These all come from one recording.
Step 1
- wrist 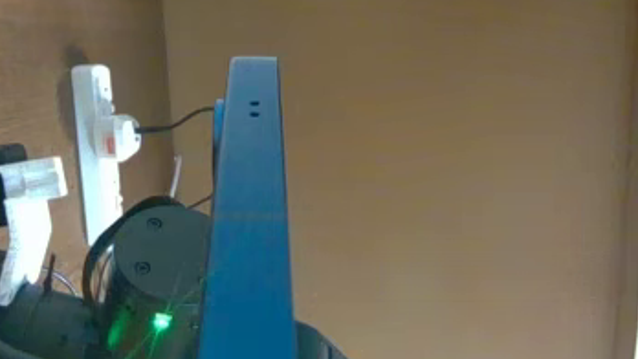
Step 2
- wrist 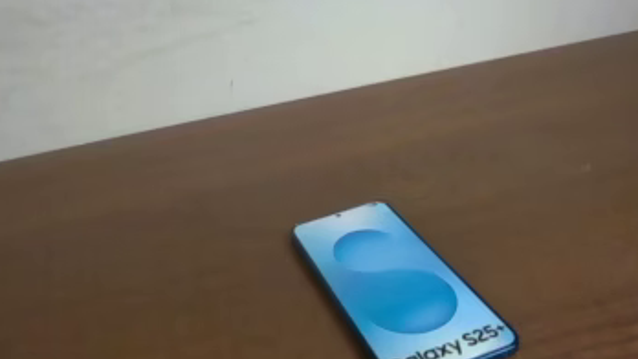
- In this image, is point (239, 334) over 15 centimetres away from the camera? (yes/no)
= Yes.
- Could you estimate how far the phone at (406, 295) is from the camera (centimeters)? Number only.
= 35.4
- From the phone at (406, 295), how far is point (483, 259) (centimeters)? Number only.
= 6.7
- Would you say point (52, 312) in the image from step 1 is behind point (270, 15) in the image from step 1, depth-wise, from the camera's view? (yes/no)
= No.
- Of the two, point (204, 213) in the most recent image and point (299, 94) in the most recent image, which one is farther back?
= point (299, 94) in the most recent image
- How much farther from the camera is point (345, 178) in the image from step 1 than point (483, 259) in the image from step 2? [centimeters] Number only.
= 64.1
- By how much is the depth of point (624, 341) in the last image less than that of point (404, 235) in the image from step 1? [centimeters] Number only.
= 71.7
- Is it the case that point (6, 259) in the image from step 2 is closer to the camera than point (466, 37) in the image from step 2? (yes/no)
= Yes.
